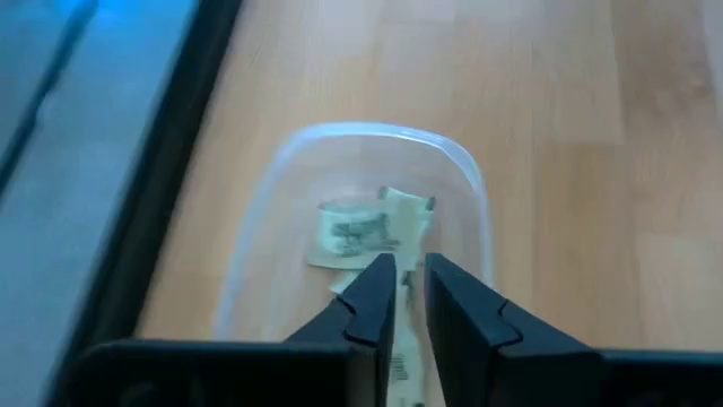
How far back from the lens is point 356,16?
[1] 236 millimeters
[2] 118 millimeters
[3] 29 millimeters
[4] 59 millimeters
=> 1
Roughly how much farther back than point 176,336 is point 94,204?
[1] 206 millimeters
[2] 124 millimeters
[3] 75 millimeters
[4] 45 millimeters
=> 4
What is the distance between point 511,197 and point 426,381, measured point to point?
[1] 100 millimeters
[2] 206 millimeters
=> 1
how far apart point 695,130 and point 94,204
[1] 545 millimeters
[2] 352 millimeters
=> 2
